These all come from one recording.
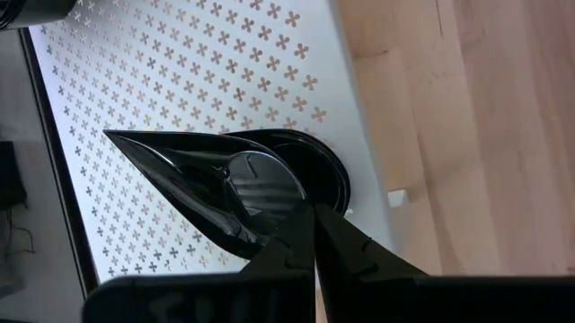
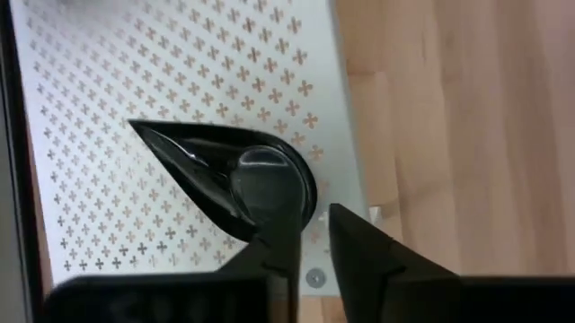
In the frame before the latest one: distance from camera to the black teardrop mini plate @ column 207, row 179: 13.7cm
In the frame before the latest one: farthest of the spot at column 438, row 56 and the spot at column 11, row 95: The spot at column 11, row 95
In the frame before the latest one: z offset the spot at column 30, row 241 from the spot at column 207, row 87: 201.1cm
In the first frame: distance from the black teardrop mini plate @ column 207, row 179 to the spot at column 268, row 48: 7.5cm
